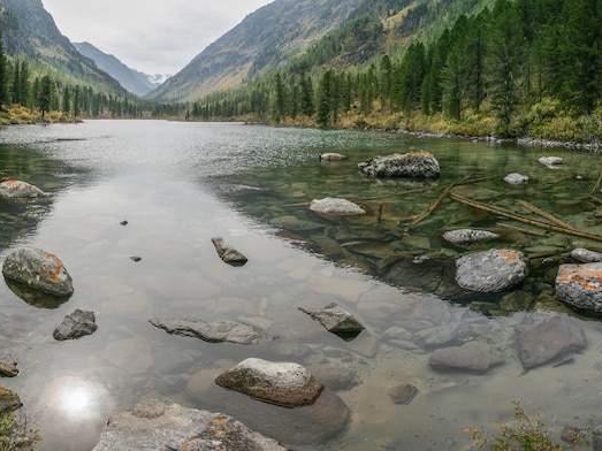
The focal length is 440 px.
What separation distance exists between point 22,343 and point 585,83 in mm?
69226

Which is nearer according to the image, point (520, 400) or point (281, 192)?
point (520, 400)

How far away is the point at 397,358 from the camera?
8379mm

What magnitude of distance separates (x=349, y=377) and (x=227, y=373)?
83.7 inches

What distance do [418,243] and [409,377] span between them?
8.23 meters

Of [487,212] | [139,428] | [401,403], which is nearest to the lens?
[139,428]

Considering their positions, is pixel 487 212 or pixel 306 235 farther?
pixel 487 212

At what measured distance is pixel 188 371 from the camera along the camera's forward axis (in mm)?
7882

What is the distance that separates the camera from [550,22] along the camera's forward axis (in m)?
77.9

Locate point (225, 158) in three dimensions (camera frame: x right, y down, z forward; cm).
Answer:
(-780, -691, 4505)

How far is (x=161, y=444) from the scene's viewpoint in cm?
537

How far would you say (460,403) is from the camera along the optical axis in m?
7.05

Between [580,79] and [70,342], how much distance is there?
68.5m

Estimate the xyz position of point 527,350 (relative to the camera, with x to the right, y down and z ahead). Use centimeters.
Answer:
(438, 241, 856)

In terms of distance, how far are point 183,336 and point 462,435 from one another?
554cm

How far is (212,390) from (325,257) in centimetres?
732

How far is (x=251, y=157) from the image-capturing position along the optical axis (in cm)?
4606

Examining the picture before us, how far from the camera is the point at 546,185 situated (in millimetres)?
26354

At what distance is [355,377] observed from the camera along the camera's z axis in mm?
7741

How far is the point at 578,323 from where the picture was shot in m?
9.56

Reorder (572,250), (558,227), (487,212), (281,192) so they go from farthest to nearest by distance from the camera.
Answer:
(281,192), (487,212), (558,227), (572,250)

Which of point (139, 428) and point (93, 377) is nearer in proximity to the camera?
point (139, 428)

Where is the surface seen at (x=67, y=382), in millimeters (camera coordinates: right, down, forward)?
(-3968, 2669, 7412)
